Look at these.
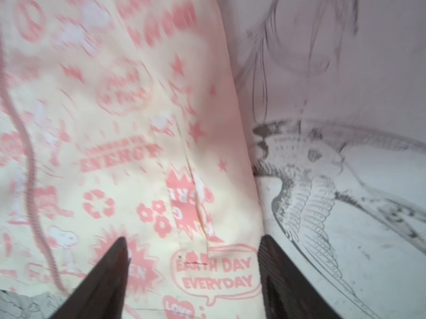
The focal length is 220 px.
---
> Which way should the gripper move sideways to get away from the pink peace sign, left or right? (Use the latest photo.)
right
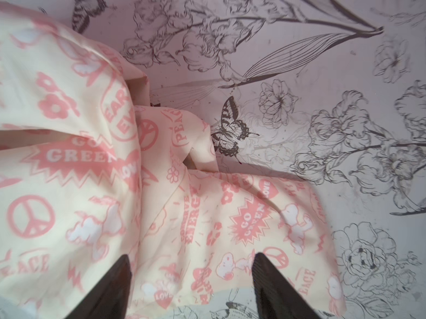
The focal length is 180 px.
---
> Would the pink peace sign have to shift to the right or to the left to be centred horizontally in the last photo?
right
